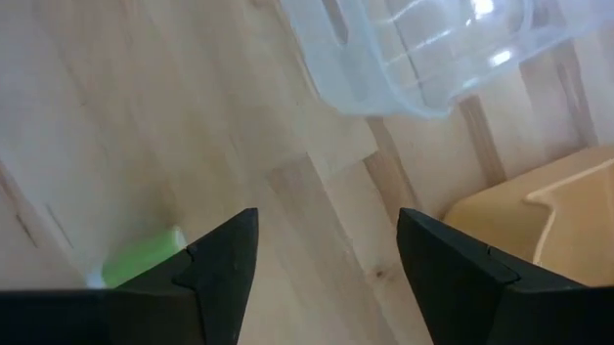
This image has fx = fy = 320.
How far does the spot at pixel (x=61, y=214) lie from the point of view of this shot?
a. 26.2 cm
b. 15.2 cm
b
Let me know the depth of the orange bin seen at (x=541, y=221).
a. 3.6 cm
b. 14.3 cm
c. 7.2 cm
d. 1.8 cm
b
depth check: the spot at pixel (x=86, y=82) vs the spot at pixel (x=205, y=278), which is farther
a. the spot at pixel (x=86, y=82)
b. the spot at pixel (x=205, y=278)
a
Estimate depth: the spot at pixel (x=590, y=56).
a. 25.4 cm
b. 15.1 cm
a
